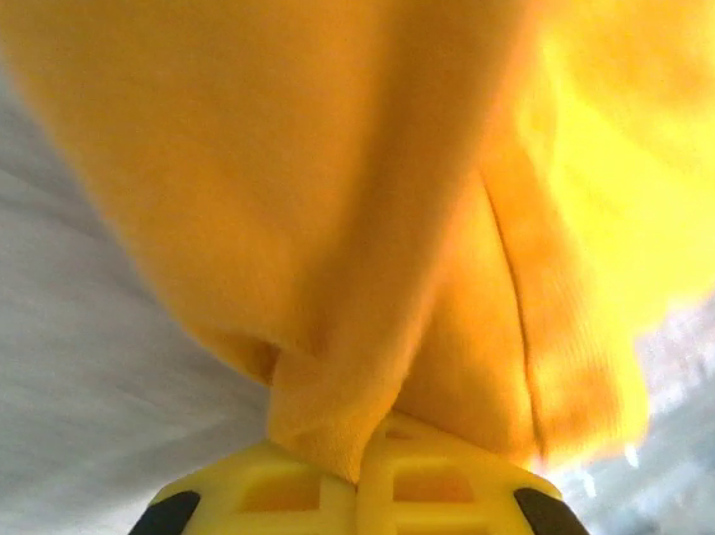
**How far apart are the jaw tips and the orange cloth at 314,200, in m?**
About 0.047m.

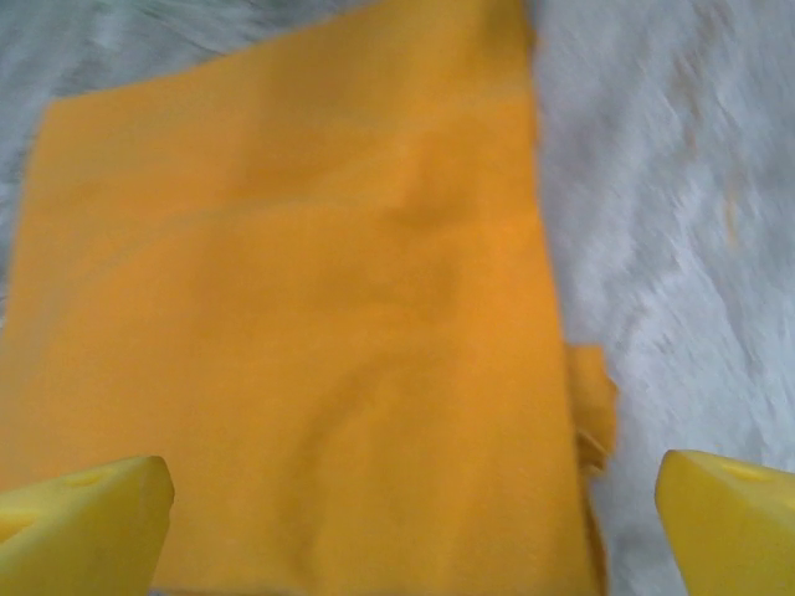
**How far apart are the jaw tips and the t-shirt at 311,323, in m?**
About 0.127m.

